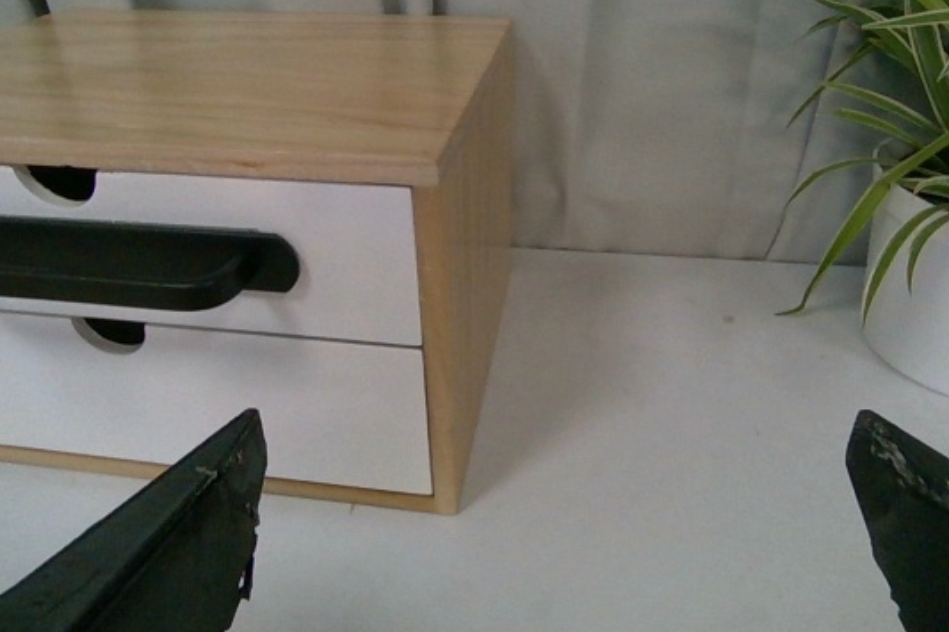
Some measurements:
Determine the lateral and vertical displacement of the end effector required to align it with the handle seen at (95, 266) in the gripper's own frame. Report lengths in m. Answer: 0.175 m left, then 0.080 m down
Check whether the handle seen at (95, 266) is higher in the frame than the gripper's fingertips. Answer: yes
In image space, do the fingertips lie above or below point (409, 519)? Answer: above
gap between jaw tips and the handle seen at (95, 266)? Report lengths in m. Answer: 0.266 m
